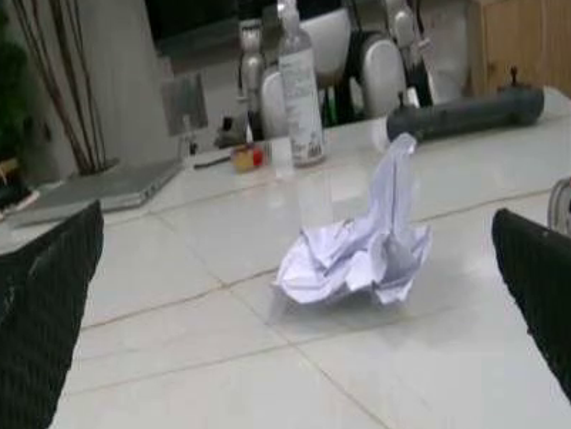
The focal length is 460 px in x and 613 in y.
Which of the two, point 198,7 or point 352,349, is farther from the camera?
point 198,7

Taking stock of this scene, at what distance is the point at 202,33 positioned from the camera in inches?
95.62

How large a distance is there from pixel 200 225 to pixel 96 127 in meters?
2.389

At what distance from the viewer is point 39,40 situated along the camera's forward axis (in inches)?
102.80

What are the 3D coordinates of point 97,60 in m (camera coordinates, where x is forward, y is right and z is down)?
(2.799, -1.176, -0.722)

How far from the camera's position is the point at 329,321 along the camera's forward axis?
0.392m

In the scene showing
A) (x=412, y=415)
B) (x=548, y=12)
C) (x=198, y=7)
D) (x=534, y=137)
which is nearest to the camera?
(x=412, y=415)

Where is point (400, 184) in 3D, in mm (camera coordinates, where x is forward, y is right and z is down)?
(392, 95, -19)

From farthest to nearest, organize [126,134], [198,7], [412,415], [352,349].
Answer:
[126,134] → [198,7] → [352,349] → [412,415]

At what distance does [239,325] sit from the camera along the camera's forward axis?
0.415 metres

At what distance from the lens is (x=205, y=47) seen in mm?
2591

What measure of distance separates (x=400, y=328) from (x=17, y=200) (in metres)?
0.984

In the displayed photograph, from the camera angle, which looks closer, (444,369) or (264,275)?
(444,369)

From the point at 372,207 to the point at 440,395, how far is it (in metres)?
0.156

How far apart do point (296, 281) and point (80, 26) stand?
2.788m

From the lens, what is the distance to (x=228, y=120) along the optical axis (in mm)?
2441

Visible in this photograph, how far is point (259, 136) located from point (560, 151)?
690 millimetres

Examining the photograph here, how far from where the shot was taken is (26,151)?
304.6 centimetres

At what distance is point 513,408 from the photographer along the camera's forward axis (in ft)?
0.922

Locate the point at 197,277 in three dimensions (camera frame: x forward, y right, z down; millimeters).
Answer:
(514, -100, 53)

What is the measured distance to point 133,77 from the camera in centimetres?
276.7

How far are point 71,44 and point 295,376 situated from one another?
2.878 metres

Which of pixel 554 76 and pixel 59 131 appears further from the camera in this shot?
pixel 59 131
